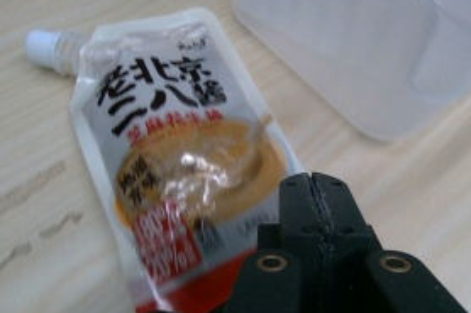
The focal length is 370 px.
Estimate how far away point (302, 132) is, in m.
0.191
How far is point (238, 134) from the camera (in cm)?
17.0
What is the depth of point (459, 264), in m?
0.172
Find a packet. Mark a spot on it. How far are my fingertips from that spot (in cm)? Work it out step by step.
Where the fingertips would meet: at (309, 205), depth: about 11.4 cm
Packet: at (188, 154), depth: about 15.6 cm
Forward = object depth - fingertip depth = 15.6 - 11.4 = 4.2 cm
Right of the fingertips: about -4.7 cm
Down from the fingertips: about -1.9 cm
Straight-line distance = sqrt(forward^2 + right^2 + down^2) = sqrt(4.2^2 + (-4.7)^2 + (-1.9)^2) = 6.6 cm
